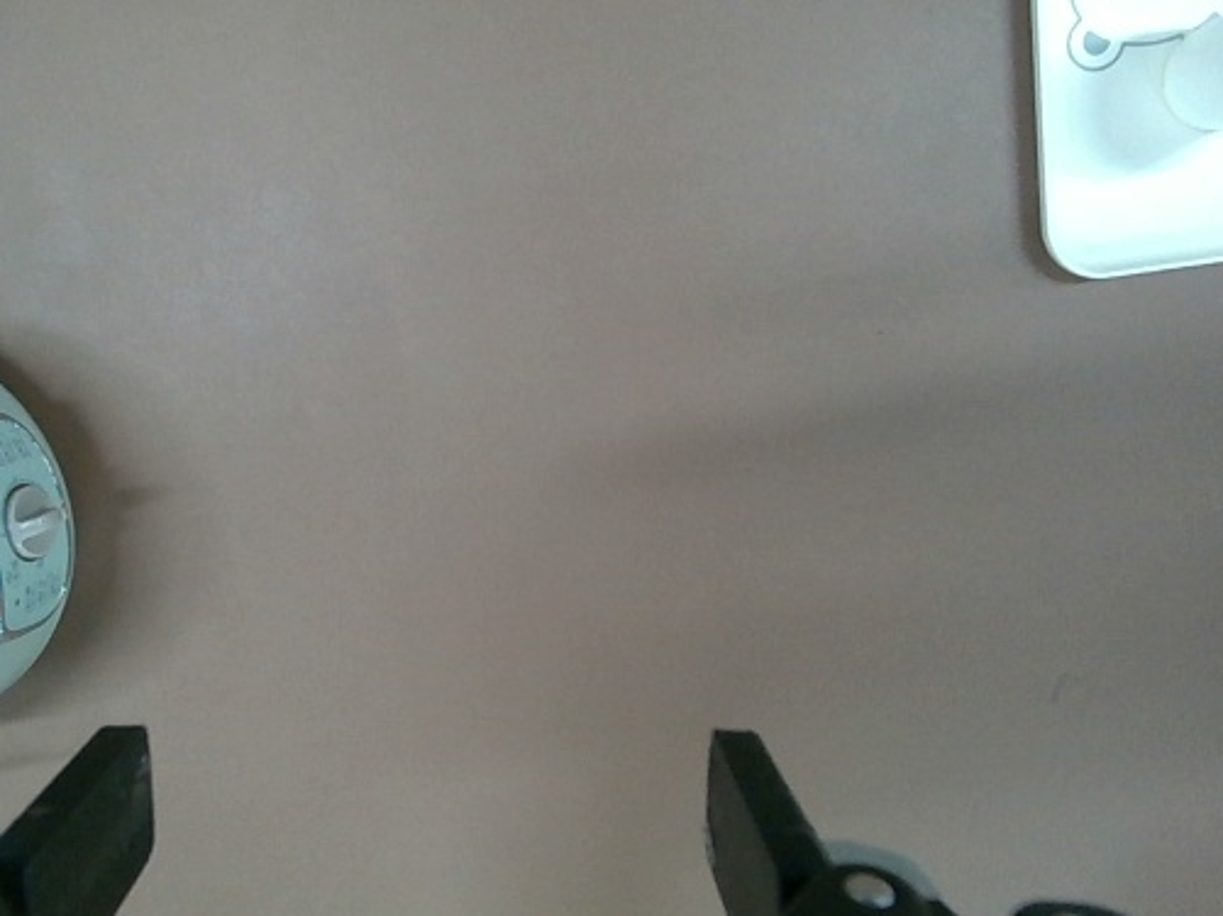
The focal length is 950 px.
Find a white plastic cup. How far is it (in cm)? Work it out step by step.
Location: (1216, 64)
Edge pixels: (1213, 18), (1213, 130)
Apparent size = 130 - 18 = 112 px
True size: about 5.8 cm
Distance from the camera = focal length * true size / apparent size = 950 * 5.8 / 112 = 49.2 cm
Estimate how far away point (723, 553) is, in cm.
58.2
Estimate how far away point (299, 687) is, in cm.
60.3
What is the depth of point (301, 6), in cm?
53.6
